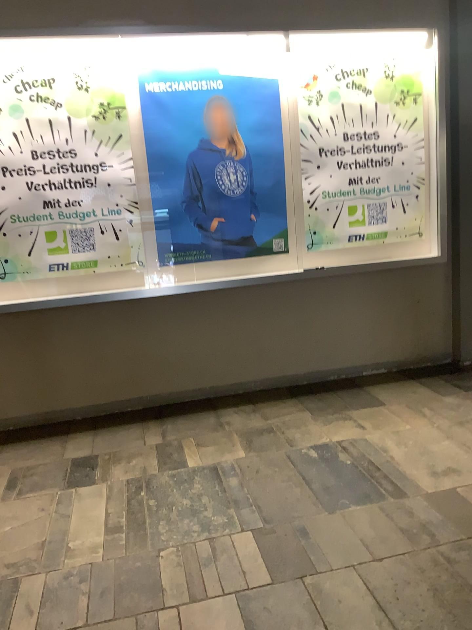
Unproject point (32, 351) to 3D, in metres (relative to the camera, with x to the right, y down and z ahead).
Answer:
(-1.22, 0.26, 3.16)

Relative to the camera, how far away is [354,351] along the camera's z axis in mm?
3619

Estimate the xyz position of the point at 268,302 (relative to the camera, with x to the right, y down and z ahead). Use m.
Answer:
(0.22, -0.04, 3.44)

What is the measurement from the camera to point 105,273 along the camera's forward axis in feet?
10.3

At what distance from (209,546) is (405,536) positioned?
70cm

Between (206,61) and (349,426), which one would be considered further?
(206,61)

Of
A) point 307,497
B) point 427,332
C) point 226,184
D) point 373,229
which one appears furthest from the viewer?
point 427,332

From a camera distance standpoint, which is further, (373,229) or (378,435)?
(373,229)

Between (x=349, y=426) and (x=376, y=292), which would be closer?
(x=349, y=426)

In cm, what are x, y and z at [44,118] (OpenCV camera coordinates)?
(-107, -106, 293)

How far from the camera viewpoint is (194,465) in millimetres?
2539

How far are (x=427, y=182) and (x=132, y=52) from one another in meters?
2.00

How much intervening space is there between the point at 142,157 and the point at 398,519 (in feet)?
7.58

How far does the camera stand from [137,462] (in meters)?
2.60

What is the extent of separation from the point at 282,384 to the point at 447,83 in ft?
7.29

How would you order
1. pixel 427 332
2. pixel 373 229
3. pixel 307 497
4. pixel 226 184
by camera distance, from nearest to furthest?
pixel 307 497 < pixel 226 184 < pixel 373 229 < pixel 427 332

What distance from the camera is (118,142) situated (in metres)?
3.04

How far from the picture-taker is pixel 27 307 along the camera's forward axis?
2.98m

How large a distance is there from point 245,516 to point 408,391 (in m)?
1.60

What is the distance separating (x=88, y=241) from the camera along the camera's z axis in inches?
121

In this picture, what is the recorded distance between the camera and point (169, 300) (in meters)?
3.29

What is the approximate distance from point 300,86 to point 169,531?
102 inches

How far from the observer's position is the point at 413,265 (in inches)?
141
